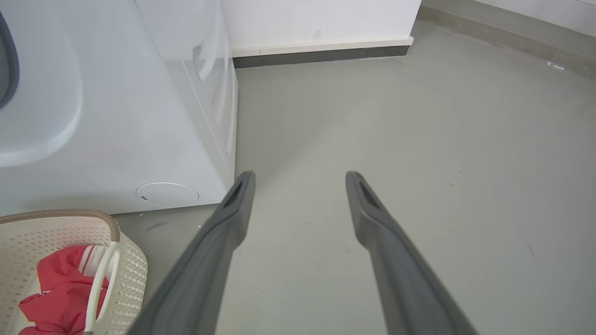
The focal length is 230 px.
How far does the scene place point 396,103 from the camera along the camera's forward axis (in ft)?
2.454

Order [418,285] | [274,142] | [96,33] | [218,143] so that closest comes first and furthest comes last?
[418,285] < [96,33] < [218,143] < [274,142]

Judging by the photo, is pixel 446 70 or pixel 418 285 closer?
pixel 418 285

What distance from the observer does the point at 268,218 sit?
522 millimetres

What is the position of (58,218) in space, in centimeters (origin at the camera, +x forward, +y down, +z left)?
(37.6, 9.6, 40.9)

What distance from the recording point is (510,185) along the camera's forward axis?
561 millimetres

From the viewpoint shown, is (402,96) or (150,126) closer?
(150,126)

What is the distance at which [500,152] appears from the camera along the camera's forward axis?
0.624m

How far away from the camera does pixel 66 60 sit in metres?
0.240

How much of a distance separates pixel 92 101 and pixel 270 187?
37.7cm

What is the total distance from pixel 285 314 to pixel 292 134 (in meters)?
0.447

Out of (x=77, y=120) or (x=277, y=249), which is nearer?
(x=77, y=120)

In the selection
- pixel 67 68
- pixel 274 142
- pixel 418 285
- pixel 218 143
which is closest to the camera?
pixel 418 285

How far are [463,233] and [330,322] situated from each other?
13.56 inches

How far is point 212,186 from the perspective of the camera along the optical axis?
45.2cm

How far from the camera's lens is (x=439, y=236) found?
491 mm

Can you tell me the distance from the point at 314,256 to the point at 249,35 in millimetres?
737

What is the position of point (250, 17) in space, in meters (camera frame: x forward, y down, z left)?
(0.745, -0.476, 0.150)

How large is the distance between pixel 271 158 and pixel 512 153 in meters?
0.673

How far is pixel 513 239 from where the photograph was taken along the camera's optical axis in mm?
481

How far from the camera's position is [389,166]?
60.3 cm

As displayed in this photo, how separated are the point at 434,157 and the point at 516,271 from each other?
304mm

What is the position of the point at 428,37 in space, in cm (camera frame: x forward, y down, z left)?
(100.8, -56.3, -58.6)
